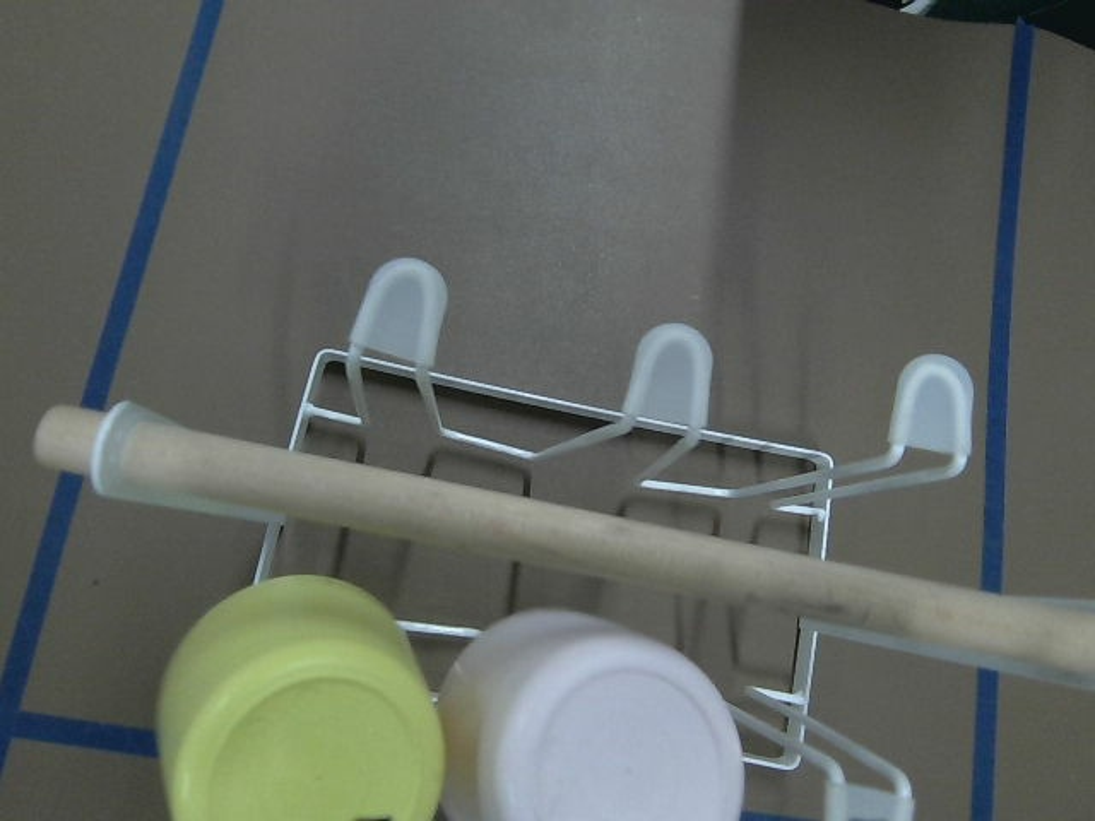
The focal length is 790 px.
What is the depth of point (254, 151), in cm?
36.0
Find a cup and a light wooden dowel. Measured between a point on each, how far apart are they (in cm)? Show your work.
Cup: at (295, 717), depth ≈ 16.9 cm
Light wooden dowel: at (177, 460), depth ≈ 16.3 cm
Difference in the image plane ≈ 6.0 cm
Depth difference = 16.9 − 16.3 = 0.6 cm
Straight-line distance = √(difference in the image plane² + depth difference²) = √(6.0² + 0.6²) = 6.0 cm
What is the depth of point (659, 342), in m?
0.195
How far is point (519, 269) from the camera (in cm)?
36.2
